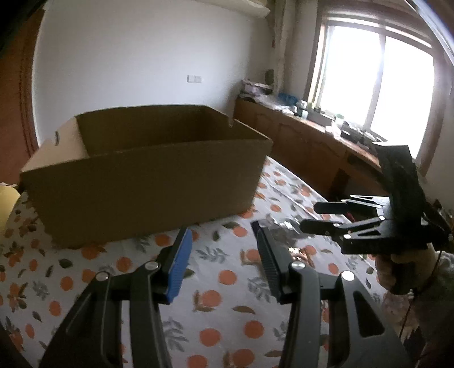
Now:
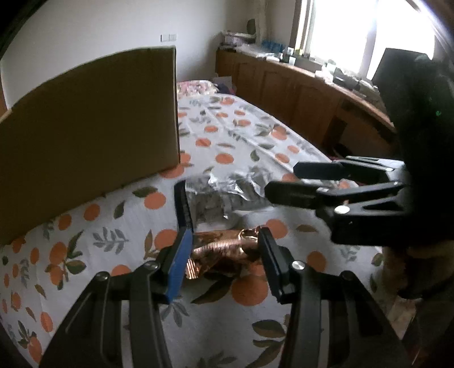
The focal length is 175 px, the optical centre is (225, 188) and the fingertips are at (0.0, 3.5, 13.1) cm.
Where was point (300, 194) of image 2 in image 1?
[322, 227]
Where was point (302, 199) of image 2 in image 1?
[323, 231]
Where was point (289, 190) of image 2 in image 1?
[315, 224]
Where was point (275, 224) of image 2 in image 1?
[309, 247]
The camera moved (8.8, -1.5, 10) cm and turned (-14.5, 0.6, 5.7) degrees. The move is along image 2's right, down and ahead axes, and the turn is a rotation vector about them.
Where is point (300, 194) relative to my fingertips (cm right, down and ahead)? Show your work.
Same point in image 1: (322, 227)
Lens distortion: too large to triangulate
Depth ≈ 11.4 cm
Right of the camera ≈ 5.3 cm
Down from the camera ≈ 0.5 cm
Offset = (right, down, depth) - fingertips = (5.3, 0.5, 11.4) - (0.0, 3.5, 13.1) = (5.3, -3.0, -1.7) cm
Between the fingers? no
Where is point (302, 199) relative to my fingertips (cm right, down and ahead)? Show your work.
Same point in image 1: (323, 231)
Lens distortion: too large to triangulate
Depth ≈ 11.2 cm
Right of the camera ≈ 5.3 cm
Down from the camera ≈ 0.8 cm
Offset = (right, down, depth) - fingertips = (5.3, 0.8, 11.2) - (0.0, 3.5, 13.1) = (5.3, -2.7, -1.9) cm
Between the fingers? no
